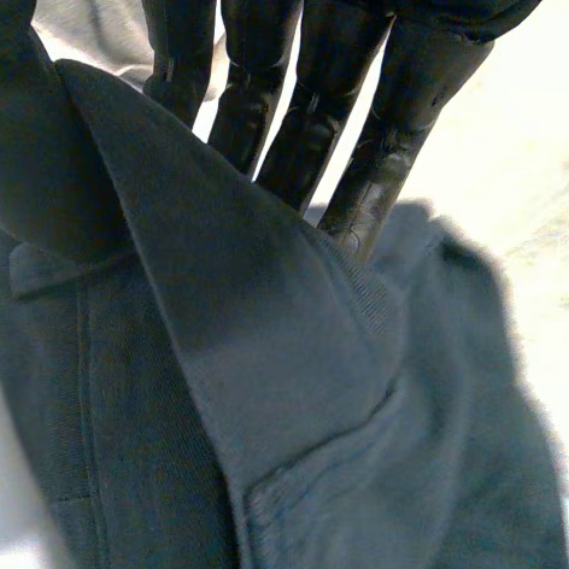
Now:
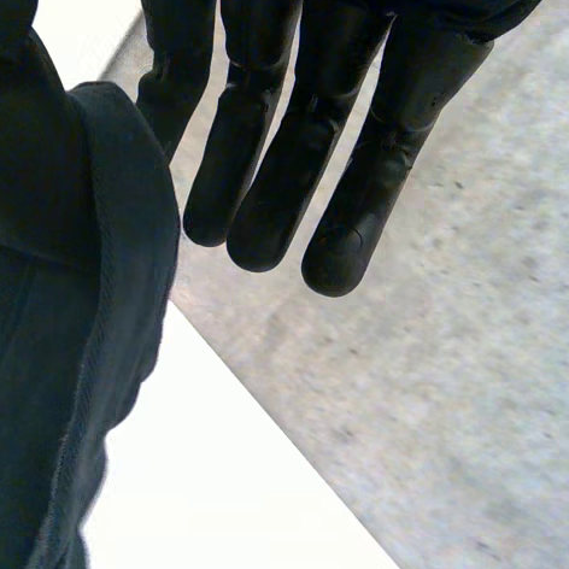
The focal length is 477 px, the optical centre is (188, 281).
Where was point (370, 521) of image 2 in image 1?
out of view
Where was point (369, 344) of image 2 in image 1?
out of view
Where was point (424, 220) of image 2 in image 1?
out of view
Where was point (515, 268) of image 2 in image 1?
out of view
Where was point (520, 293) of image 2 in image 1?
out of view
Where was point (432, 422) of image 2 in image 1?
out of view
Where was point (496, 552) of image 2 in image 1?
out of view
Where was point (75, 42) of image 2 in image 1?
out of view
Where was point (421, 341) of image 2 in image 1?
out of view
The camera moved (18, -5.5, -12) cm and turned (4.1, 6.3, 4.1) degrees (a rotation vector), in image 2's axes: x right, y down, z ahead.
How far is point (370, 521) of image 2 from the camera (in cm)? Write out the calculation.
Match in image 1: out of view, so can't triangulate
Depth: about 66.5 cm
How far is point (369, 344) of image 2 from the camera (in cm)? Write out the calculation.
Match in image 1: out of view, so can't triangulate
Depth: about 67.5 cm
